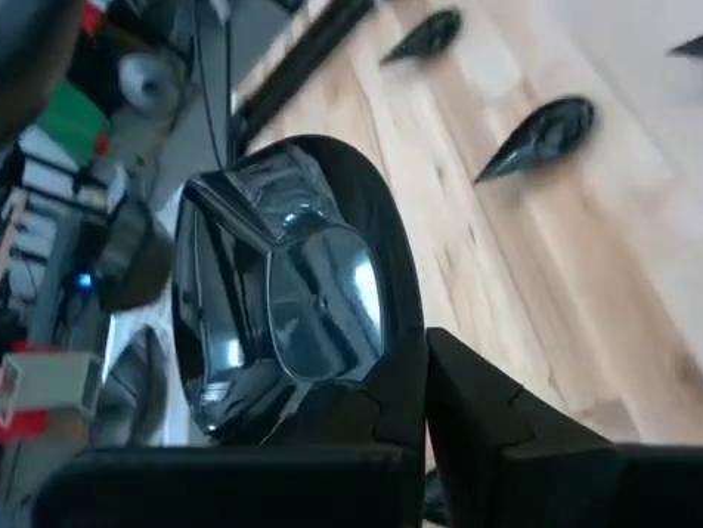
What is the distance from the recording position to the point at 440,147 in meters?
0.449

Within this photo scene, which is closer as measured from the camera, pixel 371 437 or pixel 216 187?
pixel 371 437

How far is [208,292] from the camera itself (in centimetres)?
15.8

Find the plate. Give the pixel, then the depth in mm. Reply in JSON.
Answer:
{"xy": [288, 296], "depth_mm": 144}

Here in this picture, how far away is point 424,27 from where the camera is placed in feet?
1.654

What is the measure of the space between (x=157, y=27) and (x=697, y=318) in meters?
5.102

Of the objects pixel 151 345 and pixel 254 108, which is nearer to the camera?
pixel 151 345

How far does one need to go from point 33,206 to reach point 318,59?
4274 millimetres

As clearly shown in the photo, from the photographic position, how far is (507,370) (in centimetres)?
32.6

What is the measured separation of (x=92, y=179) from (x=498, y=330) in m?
5.434

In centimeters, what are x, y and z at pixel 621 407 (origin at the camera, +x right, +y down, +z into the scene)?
(15.7, 8.3, 26.6)

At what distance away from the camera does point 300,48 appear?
73.1cm

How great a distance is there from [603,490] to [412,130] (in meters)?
0.480

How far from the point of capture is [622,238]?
0.293m

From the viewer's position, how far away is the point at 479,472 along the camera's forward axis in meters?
0.065

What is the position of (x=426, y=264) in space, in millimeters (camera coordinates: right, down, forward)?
(65, 0, 415)

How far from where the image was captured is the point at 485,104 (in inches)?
16.65

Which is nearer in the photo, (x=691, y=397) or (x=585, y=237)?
(x=691, y=397)
